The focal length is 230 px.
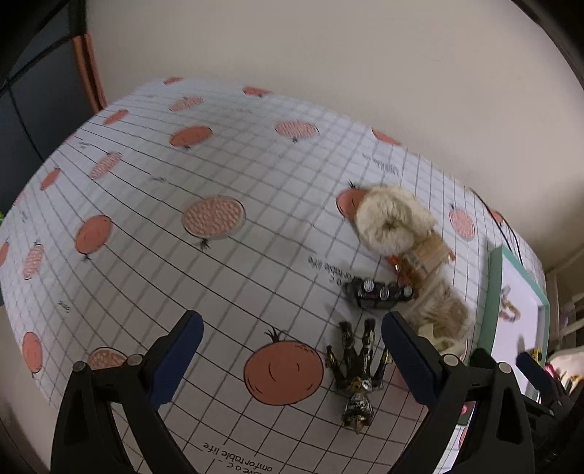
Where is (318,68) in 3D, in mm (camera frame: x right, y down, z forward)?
(57, -377, 348)

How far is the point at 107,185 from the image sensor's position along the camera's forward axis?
24.9 cm

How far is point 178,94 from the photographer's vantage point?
0.39 m

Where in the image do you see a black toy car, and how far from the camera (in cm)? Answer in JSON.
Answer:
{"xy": [380, 292], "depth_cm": 19.2}

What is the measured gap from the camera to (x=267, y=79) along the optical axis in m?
0.41

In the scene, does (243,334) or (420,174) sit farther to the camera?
(420,174)

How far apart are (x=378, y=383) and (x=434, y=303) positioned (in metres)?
0.11

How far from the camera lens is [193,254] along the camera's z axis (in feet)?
0.72

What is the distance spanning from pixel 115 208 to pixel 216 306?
0.20 meters

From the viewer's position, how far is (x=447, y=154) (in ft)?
1.16

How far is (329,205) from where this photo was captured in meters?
0.27

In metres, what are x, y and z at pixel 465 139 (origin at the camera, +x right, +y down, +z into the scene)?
(0.350, -0.224, 0.305)

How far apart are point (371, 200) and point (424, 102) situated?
0.29m

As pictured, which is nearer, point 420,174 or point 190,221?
point 190,221

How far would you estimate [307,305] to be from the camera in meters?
0.21

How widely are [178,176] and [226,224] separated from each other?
0.11 meters

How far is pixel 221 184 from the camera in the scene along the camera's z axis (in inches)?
10.45

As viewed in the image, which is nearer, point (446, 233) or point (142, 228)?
point (142, 228)
